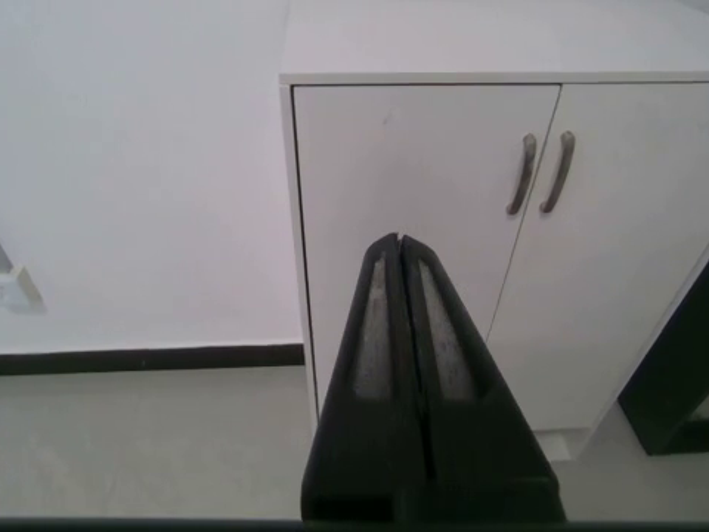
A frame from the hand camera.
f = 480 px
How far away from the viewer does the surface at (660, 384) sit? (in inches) 33.2 inches
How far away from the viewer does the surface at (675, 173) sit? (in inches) 18.9 inches
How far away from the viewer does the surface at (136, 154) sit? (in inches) 28.0 inches
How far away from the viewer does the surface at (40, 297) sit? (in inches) 35.0 inches
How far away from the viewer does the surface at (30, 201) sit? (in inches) 29.7 inches
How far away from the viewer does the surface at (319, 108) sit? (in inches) 15.7 inches
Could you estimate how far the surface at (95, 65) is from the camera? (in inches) 24.8 inches
